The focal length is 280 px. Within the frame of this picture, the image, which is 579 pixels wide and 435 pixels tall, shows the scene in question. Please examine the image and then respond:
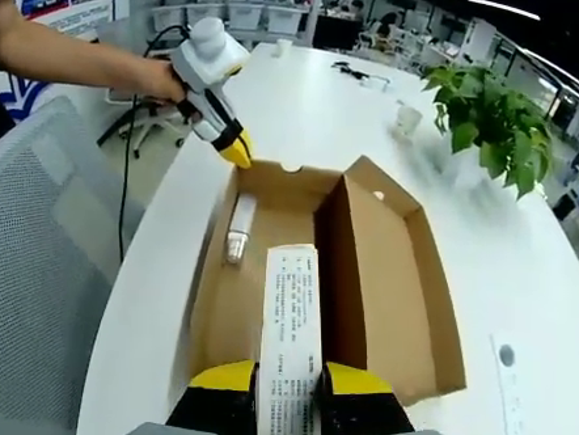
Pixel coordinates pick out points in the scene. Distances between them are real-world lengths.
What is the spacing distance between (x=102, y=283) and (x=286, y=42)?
4.074 feet

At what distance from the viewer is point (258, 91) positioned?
778 mm

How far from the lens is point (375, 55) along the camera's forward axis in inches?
170.05

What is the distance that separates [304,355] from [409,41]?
6.429 m

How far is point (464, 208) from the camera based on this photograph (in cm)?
54.3

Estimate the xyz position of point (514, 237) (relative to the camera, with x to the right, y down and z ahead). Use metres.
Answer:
(0.550, 0.040, 0.515)

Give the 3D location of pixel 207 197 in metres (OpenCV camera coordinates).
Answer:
(-0.133, -0.034, 0.440)

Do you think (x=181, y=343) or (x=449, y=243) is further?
(x=449, y=243)

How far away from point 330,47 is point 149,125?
6.221 ft

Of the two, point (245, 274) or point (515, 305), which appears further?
point (515, 305)

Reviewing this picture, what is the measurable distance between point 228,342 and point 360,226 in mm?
207

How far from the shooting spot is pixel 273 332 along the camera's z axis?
11.2 cm

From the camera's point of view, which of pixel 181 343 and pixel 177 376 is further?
pixel 181 343

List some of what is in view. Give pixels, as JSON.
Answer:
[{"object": "black cable", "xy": [125, 189]}]

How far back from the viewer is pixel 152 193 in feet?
5.030

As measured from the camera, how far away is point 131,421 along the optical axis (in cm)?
19.8

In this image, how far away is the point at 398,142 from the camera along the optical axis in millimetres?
694

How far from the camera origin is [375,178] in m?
0.396
